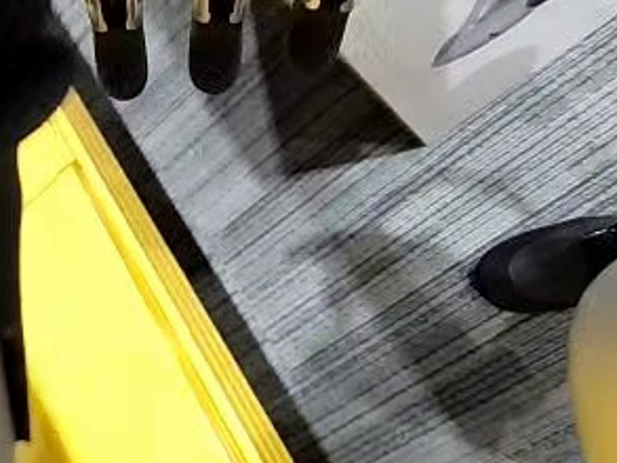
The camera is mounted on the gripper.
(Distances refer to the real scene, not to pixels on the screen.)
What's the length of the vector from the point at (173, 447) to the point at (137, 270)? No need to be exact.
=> 129 mm
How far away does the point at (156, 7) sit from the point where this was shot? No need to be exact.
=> 658 mm
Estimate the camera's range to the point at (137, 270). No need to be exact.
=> 471 mm
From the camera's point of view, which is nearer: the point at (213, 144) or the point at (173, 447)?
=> the point at (173, 447)
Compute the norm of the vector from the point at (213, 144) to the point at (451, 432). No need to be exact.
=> 344 mm
